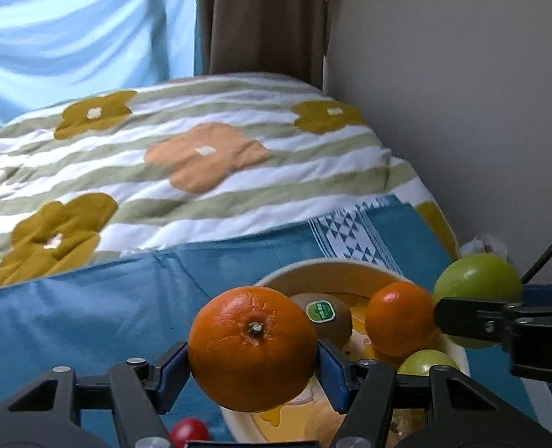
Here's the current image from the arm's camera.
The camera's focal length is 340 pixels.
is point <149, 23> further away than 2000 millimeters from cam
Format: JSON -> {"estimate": false}
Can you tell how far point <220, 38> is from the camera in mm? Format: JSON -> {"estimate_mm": 1195}
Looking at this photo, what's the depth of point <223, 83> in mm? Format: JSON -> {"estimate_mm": 1075}
